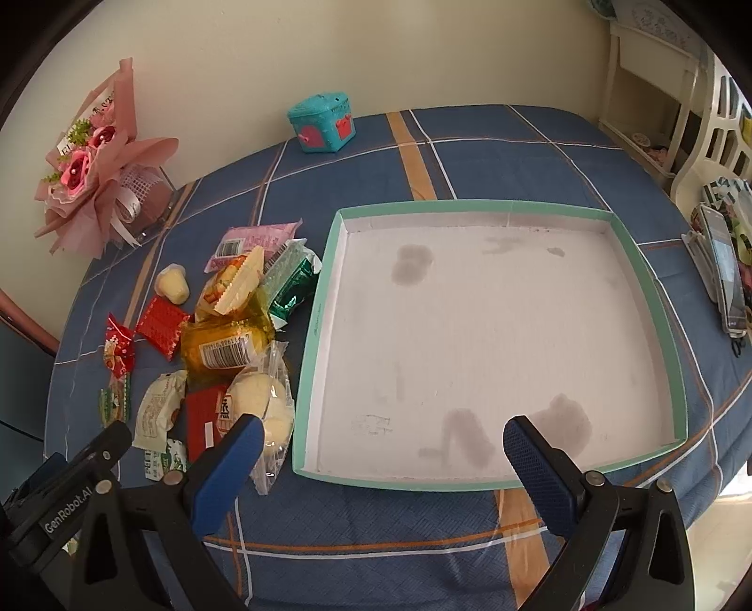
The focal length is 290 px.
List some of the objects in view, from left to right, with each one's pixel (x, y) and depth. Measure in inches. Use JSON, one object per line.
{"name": "green snack packet", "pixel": [156, 464], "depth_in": 7.0}
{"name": "red snack packet", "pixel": [160, 323], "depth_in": 10.7}
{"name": "white snack packet", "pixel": [162, 399], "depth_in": 8.2}
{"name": "wrapped white bun", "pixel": [170, 283], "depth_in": 10.7}
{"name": "red snack packet", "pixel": [202, 406], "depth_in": 7.7}
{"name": "yellow snack package", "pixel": [214, 289], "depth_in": 8.0}
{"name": "yellow snack package", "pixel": [216, 347], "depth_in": 7.8}
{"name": "pink snack packet", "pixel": [237, 241], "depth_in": 10.5}
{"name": "yellow snack package", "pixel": [249, 276], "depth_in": 8.5}
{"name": "wrapped white bun", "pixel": [255, 394], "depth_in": 6.5}
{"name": "white snack packet", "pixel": [262, 390], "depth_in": 6.6}
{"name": "green snack packet", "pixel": [291, 275], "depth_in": 8.5}
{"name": "teal box", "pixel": [324, 122], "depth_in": 13.0}
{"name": "shallow white box", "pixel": [434, 325], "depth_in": 8.6}

